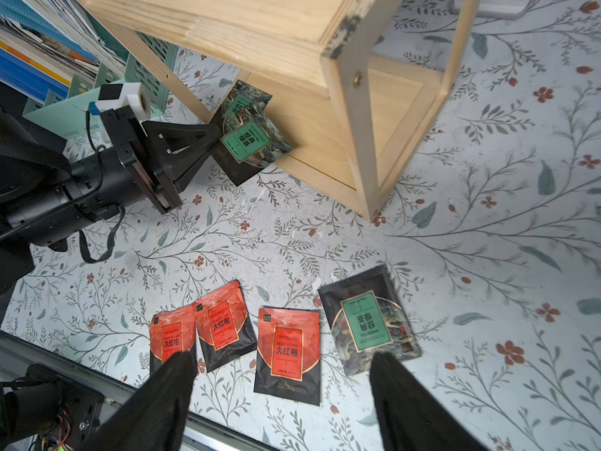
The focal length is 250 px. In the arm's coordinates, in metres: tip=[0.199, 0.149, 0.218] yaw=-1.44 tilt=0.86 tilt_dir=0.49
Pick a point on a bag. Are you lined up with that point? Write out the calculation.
Bag: at (288, 327)
Where the gripper would land, going straight down: (357, 331)
Error right in the picture ~ -0.080 m
Error up in the picture ~ 0.002 m
Picture right, in the arm's axes = (cos(yaw), sin(yaw)) = (cos(-1.44), sin(-1.44)) = (0.130, -0.991)
Picture up, in the arm's axes = (-sin(yaw), cos(yaw)) = (0.991, 0.130)
Move = error right * picture right + error up * picture up = -0.080 * (0.130, -0.991) + 0.002 * (0.991, 0.130) = (-0.008, 0.080) m
New position = tip + move = (0.199, 0.149) + (-0.008, 0.080) = (0.191, 0.229) m
Distance to move = sqrt((-0.008)**2 + 0.080**2) = 0.080 m
Lined up (within 0.02 m)? 0.080 >= 0.02, so no
